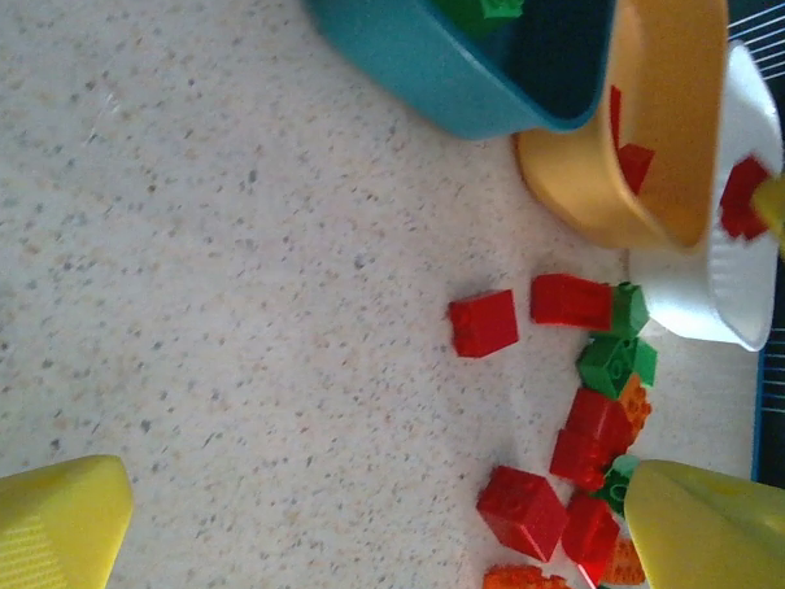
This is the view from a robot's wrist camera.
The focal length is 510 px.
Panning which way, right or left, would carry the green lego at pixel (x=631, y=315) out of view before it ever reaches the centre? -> Left.
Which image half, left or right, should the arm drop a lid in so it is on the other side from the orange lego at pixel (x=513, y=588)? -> Left.
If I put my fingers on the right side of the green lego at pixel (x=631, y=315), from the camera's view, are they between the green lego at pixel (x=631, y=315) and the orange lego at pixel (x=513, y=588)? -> No.
